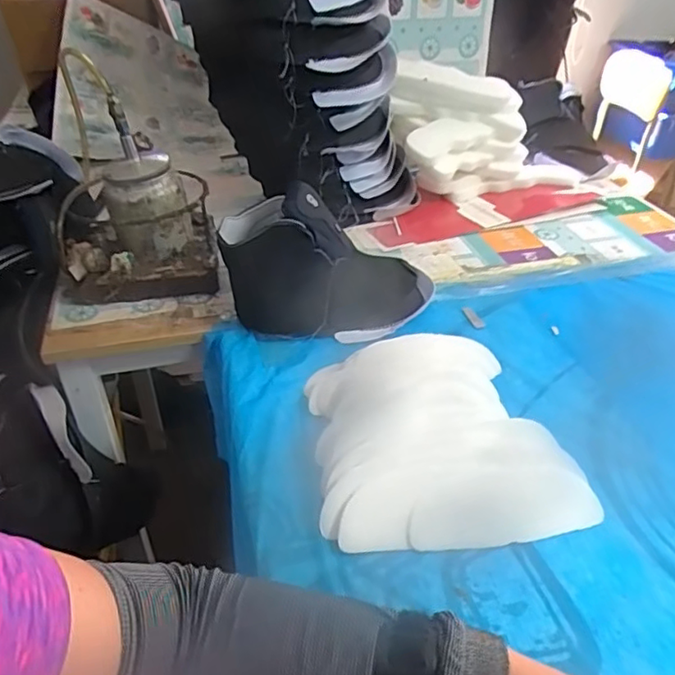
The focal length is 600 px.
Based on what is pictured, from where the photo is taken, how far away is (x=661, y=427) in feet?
2.087

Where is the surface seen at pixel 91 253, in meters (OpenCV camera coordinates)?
(-0.318, -0.108, 0.782)

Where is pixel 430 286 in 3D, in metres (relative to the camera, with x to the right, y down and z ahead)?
(0.124, -0.068, 0.802)

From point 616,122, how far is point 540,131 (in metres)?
1.367

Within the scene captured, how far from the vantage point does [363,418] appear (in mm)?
588

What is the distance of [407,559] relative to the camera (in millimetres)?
505

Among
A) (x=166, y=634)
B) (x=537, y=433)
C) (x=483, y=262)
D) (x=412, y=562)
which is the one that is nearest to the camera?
(x=166, y=634)

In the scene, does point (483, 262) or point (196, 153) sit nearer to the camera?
point (483, 262)

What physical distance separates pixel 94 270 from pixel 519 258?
62.2 centimetres

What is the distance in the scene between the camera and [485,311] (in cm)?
81.0

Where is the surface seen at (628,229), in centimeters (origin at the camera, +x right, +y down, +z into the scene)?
(49.8, -18.5, 102.4)

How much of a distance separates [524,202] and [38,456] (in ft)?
3.065

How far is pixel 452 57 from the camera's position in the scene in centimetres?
114.0

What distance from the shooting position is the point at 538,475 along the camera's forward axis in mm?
538

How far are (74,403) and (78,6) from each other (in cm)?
88.0

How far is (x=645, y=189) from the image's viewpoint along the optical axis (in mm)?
2311

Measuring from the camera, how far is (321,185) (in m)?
0.959

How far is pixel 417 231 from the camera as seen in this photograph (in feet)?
3.395

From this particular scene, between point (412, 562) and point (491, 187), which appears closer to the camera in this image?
point (412, 562)

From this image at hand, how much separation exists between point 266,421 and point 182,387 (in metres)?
1.040

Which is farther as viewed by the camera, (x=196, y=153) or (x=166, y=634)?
(x=196, y=153)

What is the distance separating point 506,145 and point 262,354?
672mm

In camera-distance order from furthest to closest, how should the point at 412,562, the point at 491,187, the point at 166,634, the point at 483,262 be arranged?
the point at 491,187, the point at 483,262, the point at 412,562, the point at 166,634
